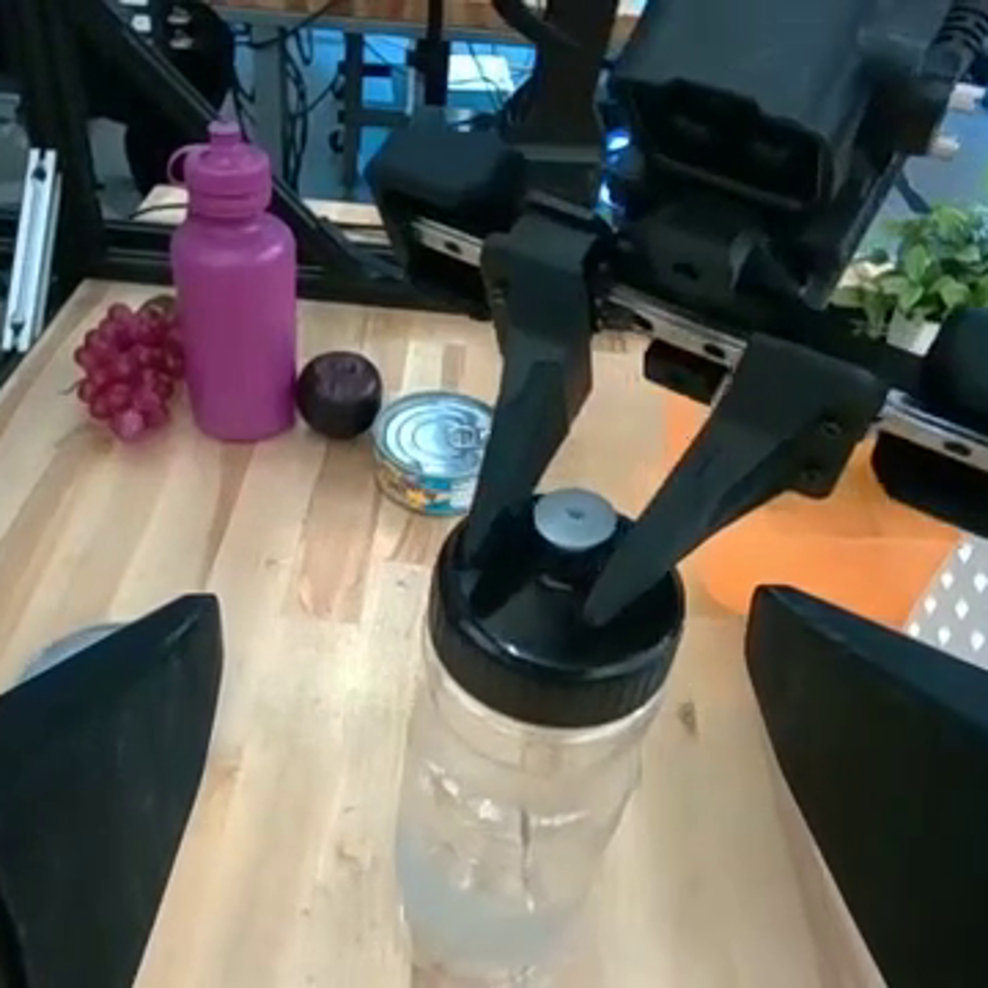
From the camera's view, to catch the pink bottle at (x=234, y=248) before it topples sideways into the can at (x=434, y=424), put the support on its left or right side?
Right
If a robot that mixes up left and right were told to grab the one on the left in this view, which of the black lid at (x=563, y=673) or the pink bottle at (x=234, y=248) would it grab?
The black lid
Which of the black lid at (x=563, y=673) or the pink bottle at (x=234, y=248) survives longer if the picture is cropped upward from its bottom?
The pink bottle
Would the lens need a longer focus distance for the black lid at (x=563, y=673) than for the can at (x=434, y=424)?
No
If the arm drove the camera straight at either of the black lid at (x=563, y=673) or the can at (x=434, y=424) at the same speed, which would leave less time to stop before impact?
The black lid
